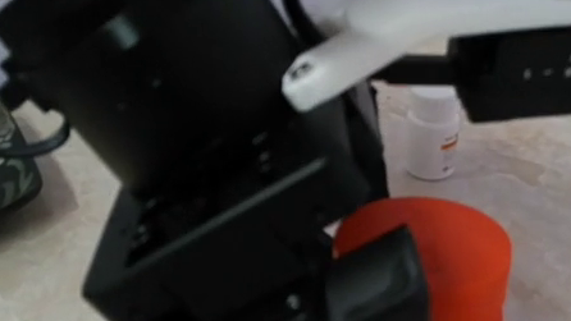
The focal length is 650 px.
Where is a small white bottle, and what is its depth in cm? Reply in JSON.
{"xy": [433, 118], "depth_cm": 38.6}
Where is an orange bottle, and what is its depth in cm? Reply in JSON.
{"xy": [465, 246], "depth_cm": 17.8}
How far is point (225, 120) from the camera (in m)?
0.136
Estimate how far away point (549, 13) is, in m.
0.137
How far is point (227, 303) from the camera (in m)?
0.134
